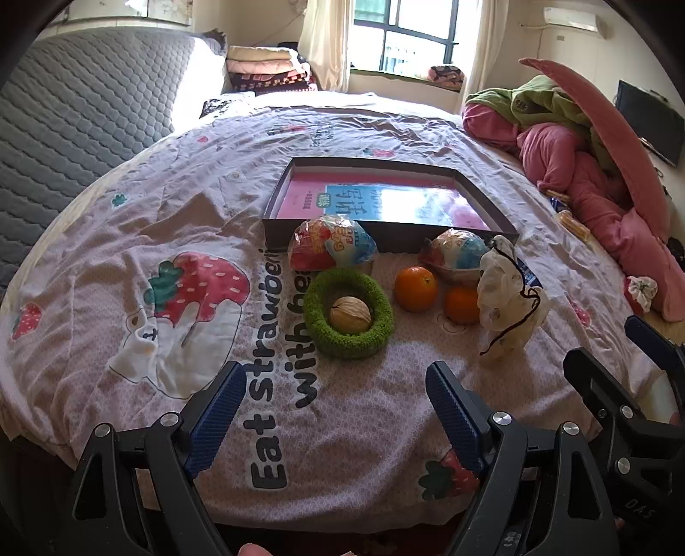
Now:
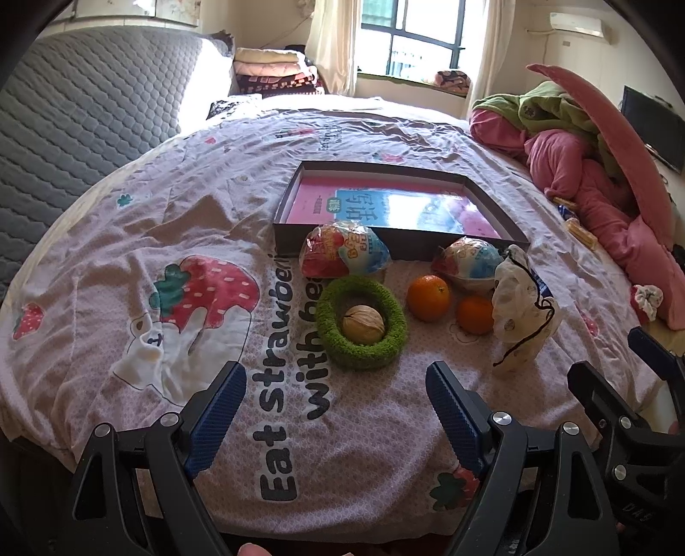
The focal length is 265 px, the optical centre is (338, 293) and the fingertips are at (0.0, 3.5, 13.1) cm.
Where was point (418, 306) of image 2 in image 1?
[404, 297]
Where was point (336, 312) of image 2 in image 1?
[323, 303]
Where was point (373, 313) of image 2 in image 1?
[360, 304]
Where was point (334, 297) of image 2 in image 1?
[321, 289]
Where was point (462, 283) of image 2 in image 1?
[448, 274]
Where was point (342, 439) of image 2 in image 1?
[329, 426]
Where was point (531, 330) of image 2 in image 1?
[516, 319]
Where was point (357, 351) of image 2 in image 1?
[343, 340]
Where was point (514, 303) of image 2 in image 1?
[500, 292]
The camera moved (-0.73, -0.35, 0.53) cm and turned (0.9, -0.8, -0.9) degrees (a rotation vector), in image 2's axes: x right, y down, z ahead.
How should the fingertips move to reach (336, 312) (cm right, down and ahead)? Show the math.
Same point in image 1: (323, 303)
Lens distortion: small
Corrected for the turn = (323, 303) rotated by (-0.9, 0.8, 0.9) degrees = (327, 307)
Shift in x = 327 - 336 = -9 px, too small to triangulate
Estimated depth ≈ 19.9 cm
Right of the camera = (x - centre x) * depth / focal length = (336 - 338) * 19.9 / 265 = -0.2 cm
Down from the camera = (y - centre y) * depth / focal length = (312 - 293) * 19.9 / 265 = 1.4 cm
From the fingertips = (right, down, depth) - fingertips = (-0.2, 1.4, 19.9) - (0.0, 3.5, 13.1) = (-0.2, -2.1, 6.8) cm
Between the fingers? no
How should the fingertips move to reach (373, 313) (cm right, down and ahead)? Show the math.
Same point in image 1: (360, 304)
Lens distortion: small
Corrected for the turn = (360, 304) rotated by (-0.9, 0.8, 0.9) degrees = (364, 309)
Shift in x = 364 - 373 = -9 px, too small to triangulate
Estimated depth ≈ 19.9 cm
Right of the camera = (x - centre x) * depth / focal length = (373 - 338) * 19.9 / 265 = 2.6 cm
Down from the camera = (y - centre y) * depth / focal length = (313 - 293) * 19.9 / 265 = 1.5 cm
From the fingertips = (right, down, depth) - fingertips = (2.6, 1.5, 19.9) - (0.0, 3.5, 13.1) = (2.6, -2.0, 6.8) cm
Between the fingers? no
